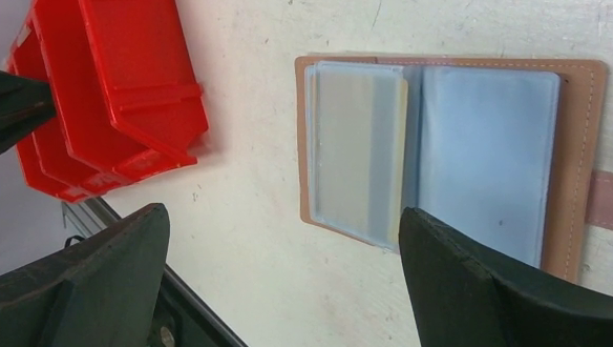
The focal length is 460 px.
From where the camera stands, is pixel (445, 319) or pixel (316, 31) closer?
Pixel (445, 319)
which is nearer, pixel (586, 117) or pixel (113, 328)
Pixel (113, 328)
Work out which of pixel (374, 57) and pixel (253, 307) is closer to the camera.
Pixel (374, 57)
